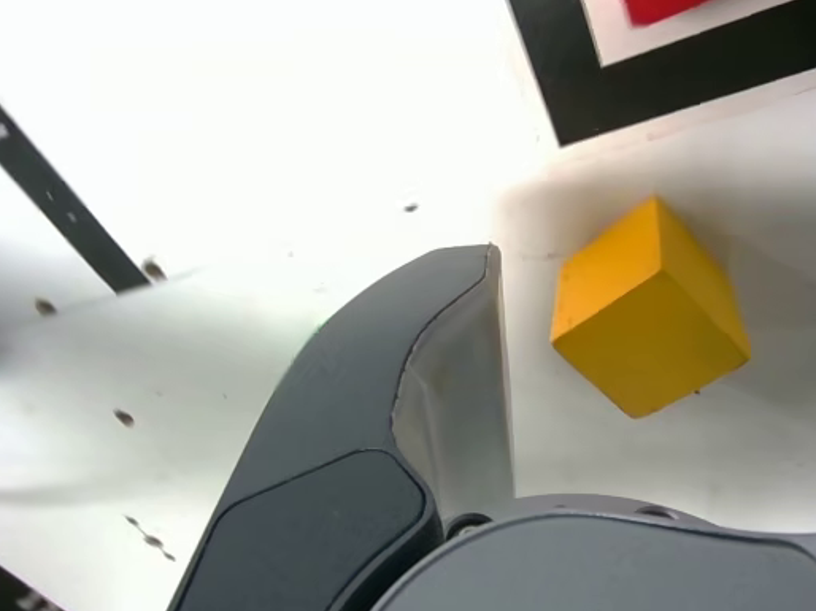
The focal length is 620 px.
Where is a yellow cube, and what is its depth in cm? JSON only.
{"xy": [646, 316], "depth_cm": 16.4}
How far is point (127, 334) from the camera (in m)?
0.262
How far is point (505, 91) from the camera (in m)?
0.174
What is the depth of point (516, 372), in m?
0.240
